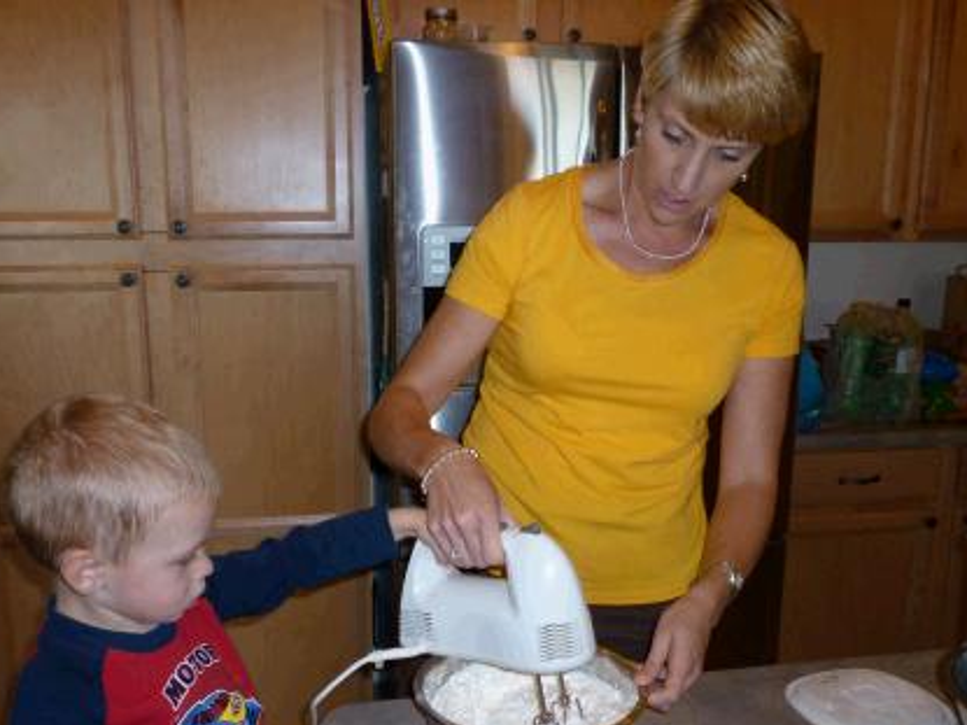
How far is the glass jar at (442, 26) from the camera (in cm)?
205.7
